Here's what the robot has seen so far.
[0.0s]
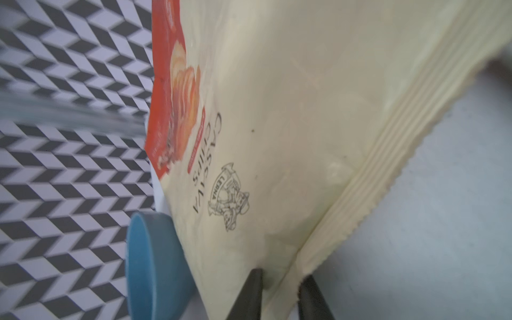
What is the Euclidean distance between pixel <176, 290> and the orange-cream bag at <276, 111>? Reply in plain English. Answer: It's about 16.1 cm.
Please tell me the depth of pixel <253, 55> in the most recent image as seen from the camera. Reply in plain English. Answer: Close to 8.5 cm.
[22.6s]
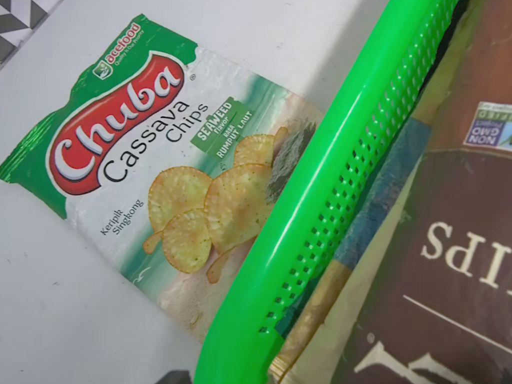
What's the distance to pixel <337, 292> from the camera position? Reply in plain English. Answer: Roughly 16.3 cm from the viewpoint.
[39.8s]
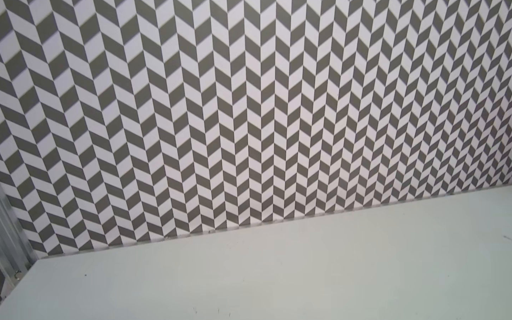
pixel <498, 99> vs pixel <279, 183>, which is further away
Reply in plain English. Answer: Pixel <498, 99>.
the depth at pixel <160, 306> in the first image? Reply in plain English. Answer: I'd estimate 13.8 cm.
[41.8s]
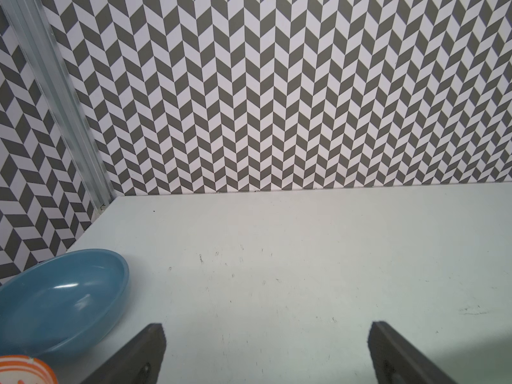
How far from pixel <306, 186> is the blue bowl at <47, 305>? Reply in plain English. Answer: Looks like 45.0 cm.
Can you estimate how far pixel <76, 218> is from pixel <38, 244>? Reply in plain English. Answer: Somewhere around 7.6 cm.
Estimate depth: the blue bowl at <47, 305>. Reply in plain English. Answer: Somewhere near 22.9 cm.
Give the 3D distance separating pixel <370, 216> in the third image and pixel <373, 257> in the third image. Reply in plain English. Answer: approx 12.7 cm
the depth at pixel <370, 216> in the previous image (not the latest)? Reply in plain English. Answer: 48.2 cm.
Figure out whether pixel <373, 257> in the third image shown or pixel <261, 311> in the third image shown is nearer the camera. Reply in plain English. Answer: Pixel <261, 311> in the third image shown is nearer.
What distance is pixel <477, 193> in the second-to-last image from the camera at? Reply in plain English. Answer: Depth: 57.2 cm.
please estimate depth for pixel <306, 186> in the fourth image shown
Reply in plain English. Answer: Approximately 49.0 cm.
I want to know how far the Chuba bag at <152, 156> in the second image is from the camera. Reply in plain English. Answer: The Chuba bag at <152, 156> in the second image sits about 31.9 cm away.
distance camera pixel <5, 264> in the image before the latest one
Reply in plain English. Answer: 34.5 cm or so.
